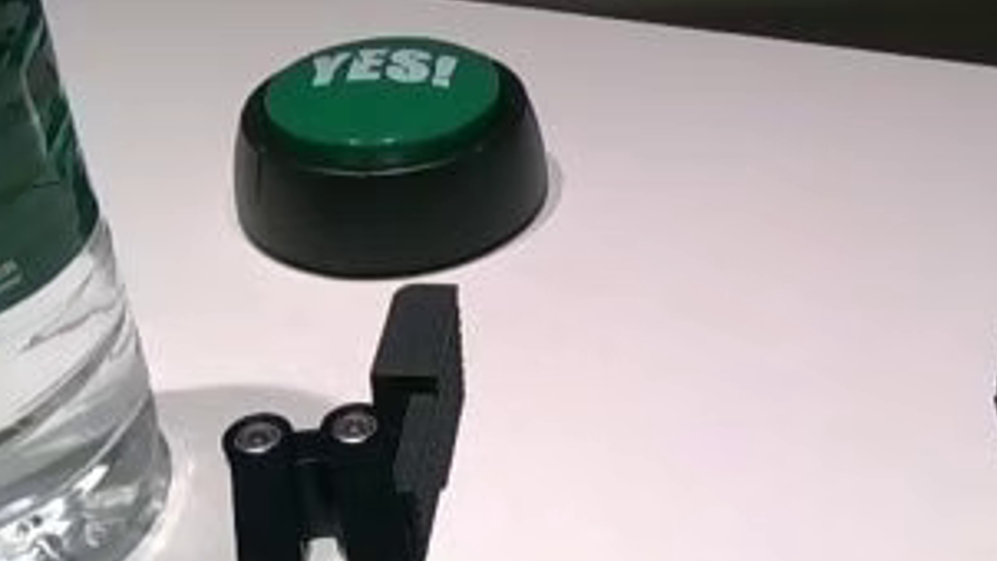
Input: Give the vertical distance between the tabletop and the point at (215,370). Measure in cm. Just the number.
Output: 0.0
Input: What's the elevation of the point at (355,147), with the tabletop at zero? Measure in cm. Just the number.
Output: 3.3
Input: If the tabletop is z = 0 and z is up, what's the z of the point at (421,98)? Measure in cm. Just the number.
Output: 3.7
